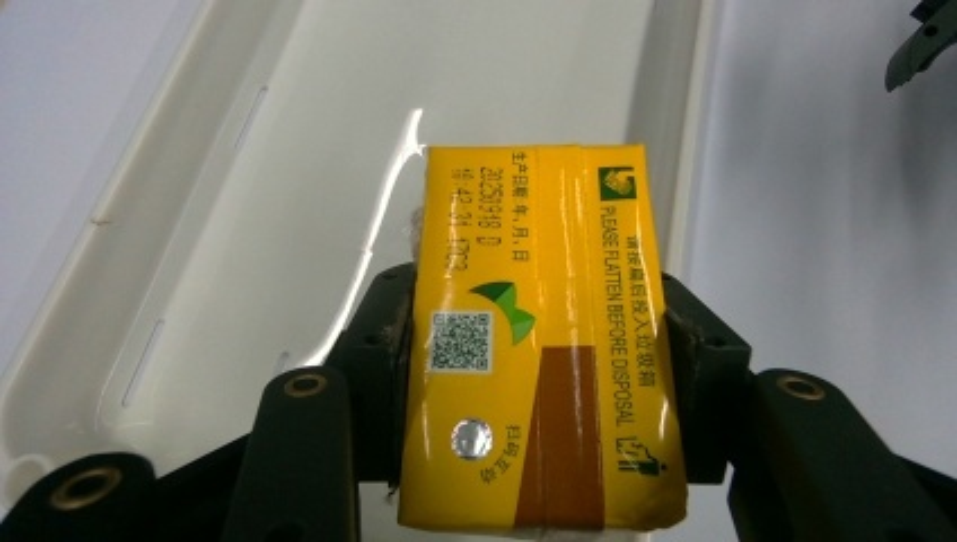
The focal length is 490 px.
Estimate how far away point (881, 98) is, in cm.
22.1
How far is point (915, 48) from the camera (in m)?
0.144
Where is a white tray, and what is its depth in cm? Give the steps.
Position in the image: (247, 229)
Edges: (54, 290), (709, 31)
Apparent span = sqrt((709 - 54)^2 + (290 - 31)^2) = 704 px
True span: about 29.0 cm
Depth = focal length * true span / apparent span = 490 * 29.0 / 704 = 20.2 cm
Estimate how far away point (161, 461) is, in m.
0.182
